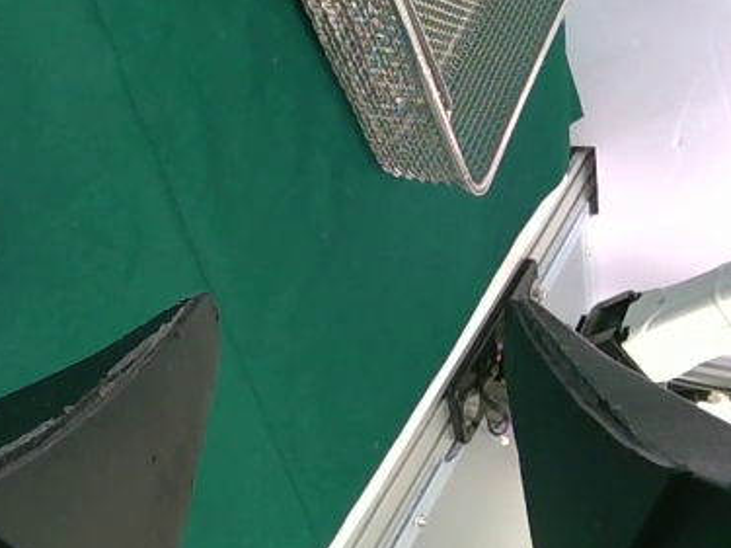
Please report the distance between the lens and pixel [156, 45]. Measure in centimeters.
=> 32.5
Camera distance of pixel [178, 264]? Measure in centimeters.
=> 35.5
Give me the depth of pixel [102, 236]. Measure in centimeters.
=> 31.7
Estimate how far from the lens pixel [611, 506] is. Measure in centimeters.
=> 8.0
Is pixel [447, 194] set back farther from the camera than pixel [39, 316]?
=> yes
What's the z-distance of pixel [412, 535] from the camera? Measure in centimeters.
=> 62.6
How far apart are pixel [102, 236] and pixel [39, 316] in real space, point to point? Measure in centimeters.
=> 4.1
